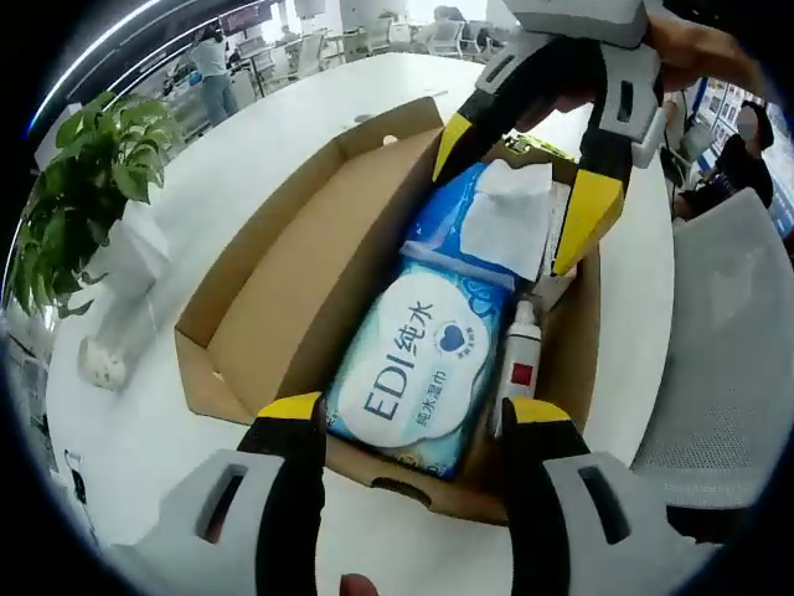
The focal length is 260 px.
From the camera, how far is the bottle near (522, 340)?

Close to 0.18 m.

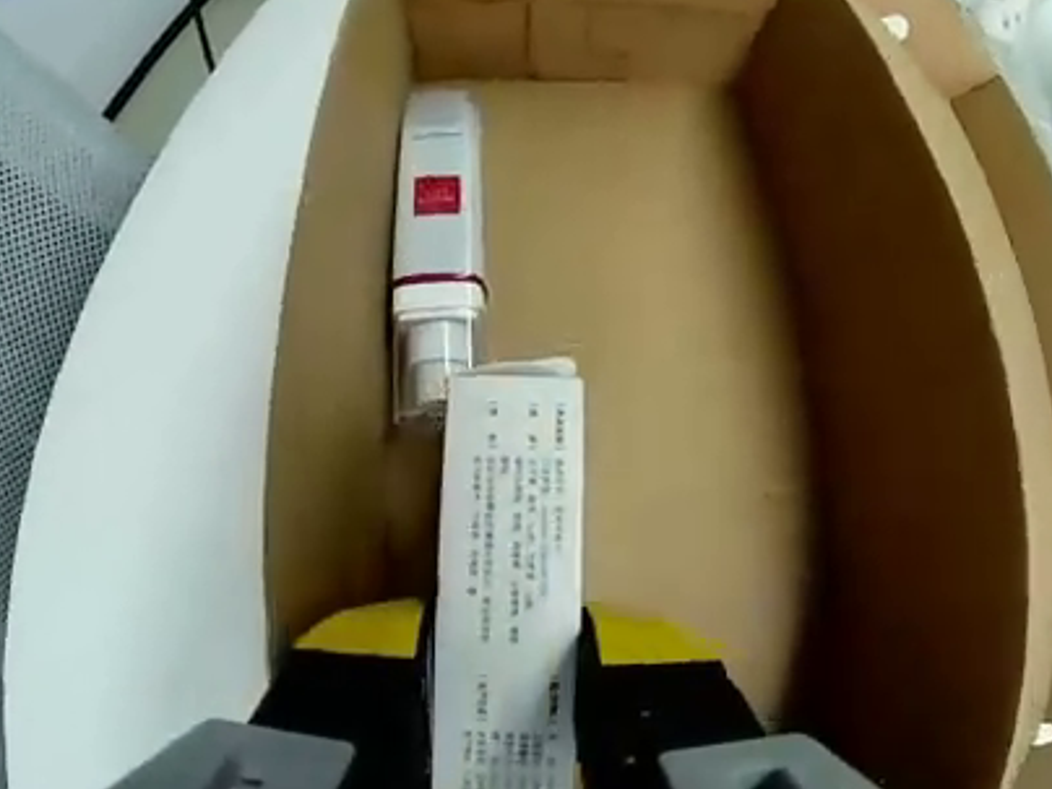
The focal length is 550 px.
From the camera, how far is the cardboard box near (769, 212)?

Close to 0.20 m.

